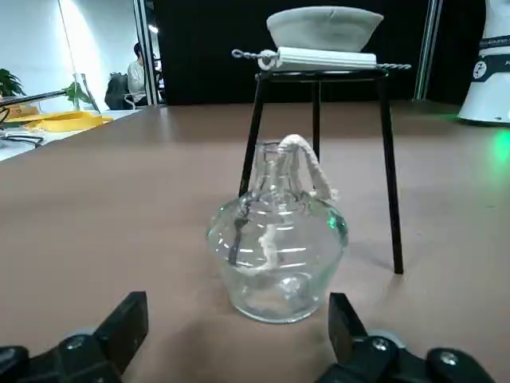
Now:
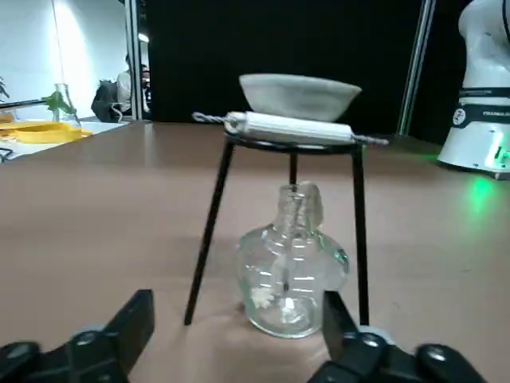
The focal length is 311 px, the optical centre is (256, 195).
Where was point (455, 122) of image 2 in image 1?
[475, 76]
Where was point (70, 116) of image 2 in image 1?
[89, 106]
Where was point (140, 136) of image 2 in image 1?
[156, 119]
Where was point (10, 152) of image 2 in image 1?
[41, 139]
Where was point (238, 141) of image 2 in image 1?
[271, 76]
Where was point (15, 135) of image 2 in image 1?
[42, 124]
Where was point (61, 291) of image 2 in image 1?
[115, 241]
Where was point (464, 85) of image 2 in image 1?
[485, 36]
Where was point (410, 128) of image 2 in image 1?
[428, 91]
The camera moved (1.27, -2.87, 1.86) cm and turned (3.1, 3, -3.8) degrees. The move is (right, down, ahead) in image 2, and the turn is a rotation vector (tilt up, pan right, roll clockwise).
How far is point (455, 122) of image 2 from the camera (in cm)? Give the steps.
Match in image 1: (475, 76)
Lens distortion: small
Corrected for the turn = (475, 76) rotated by (-3.1, -3, 3.8) degrees = (454, 112)
Parallax in y = 112 − 122 = -10 px
Pixels from centre = 112 − 195 = -83 px
Depth = (focal length × move down − pixels from centre × move ahead) ÷ parallax = (311 × (-2.87) − (-83) × 1.86) ÷ (-10) = (-892.57 − (-154.38)) ÷ (-10) = -738.19 ÷ (-10) = 73.8 cm
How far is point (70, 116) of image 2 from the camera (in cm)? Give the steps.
Match in image 1: (89, 106)
Lens distortion: small
Corrected for the turn = (89, 106) rotated by (-3.1, -3, 3.8) degrees = (76, 110)
Parallax in x = 76 − 70 = 6 px, too small to triangulate
Depth ≈ 104.6 cm
